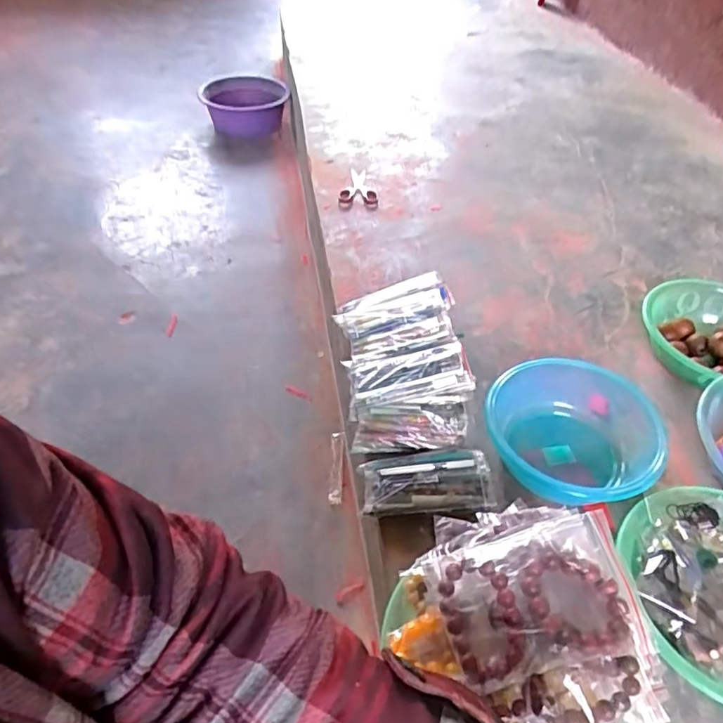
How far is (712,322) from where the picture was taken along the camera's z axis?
92.9 centimetres

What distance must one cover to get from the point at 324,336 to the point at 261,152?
36.37 inches

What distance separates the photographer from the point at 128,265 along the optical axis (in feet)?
4.743

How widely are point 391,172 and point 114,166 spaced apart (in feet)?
3.337

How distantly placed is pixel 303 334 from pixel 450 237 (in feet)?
1.207

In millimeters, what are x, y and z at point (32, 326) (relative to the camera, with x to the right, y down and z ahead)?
(-746, -79, 1280)

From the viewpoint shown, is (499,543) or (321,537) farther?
(321,537)

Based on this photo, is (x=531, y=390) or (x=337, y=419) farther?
(x=337, y=419)

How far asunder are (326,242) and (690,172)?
88.0cm

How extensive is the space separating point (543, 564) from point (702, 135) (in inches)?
57.22

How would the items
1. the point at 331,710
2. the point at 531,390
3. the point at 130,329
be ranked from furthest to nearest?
1. the point at 130,329
2. the point at 531,390
3. the point at 331,710

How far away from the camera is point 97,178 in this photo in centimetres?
187.9

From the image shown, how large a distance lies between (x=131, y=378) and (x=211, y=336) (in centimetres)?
19.4

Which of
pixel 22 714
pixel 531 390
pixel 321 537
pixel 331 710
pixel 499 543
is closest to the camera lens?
pixel 22 714

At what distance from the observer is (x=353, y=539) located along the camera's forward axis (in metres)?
0.875

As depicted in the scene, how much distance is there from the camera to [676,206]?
48.87 inches

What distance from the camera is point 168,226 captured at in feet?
5.070

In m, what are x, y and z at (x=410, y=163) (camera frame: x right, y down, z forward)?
(0.115, -0.462, 1.322)

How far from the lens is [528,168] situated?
133.7cm

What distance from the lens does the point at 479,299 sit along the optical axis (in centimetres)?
100.9

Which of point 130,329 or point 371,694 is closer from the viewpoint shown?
point 371,694

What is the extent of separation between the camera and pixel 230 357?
1.226m

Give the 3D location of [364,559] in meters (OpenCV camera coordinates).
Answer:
(0.004, 0.299, 0.840)
